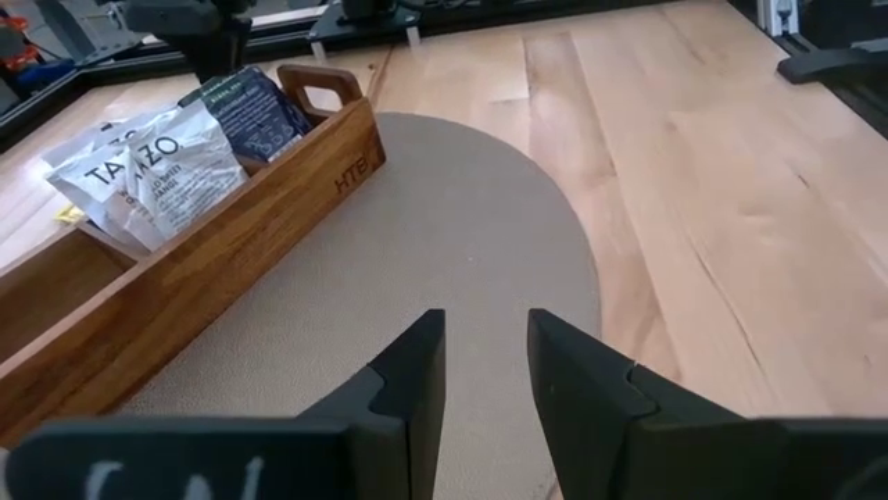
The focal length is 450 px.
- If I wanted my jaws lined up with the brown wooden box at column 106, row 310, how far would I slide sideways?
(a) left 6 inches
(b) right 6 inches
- a
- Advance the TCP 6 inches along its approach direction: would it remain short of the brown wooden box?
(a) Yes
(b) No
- b
